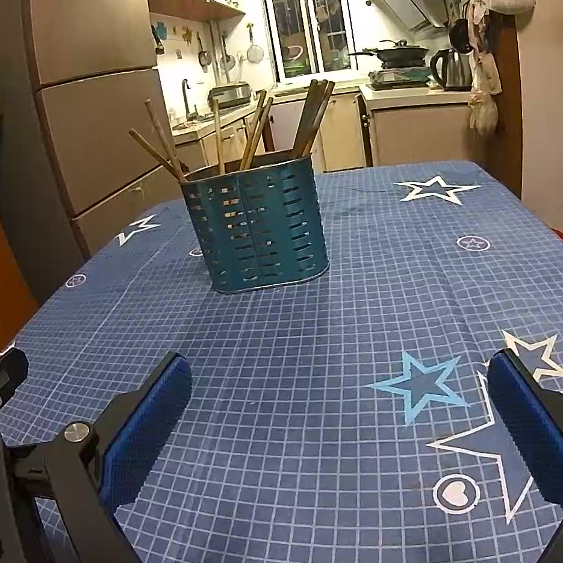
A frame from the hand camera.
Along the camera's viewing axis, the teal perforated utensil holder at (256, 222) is 39.3cm out.
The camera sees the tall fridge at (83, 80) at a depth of 76.0cm.
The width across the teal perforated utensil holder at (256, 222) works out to 14.2cm.
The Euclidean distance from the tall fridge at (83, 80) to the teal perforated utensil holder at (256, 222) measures 82.3cm.
